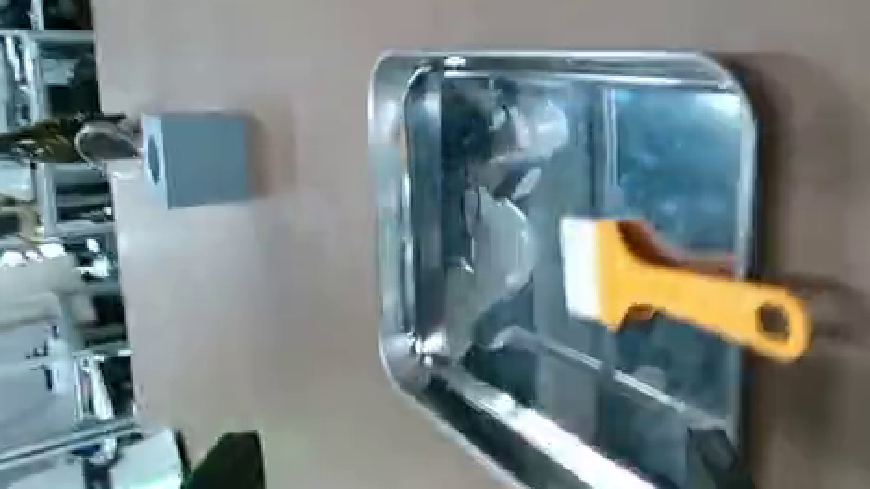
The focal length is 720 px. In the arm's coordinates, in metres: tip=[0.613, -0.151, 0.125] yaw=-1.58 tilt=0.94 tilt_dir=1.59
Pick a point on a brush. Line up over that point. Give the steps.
Brush: at (619, 269)
Where the gripper would land: (753, 339)
Gap right in the image ≈ -0.077 m
Gap up in the image ≈ 0.002 m
Image right, in the arm's axes = (cos(yaw), sin(yaw)) = (cos(-1.58), sin(-1.58)) = (-0.009, -1.000)
Image up, in the arm's axes = (-sin(yaw), cos(yaw)) = (1.000, -0.009)
Move = gap right · image right + gap up · image up = -0.077 · (-0.009, -1.000) + 0.002 · (1.000, -0.009) = (0.003, 0.077) m
New position = tip + move = (0.613, -0.151) + (0.003, 0.077) = (0.616, -0.074) m
Distance to move = √(0.003² + 0.077²) = 0.077 m
Lined up before moving (within 0.02 m)? 0.077 ≥ 0.02, so no
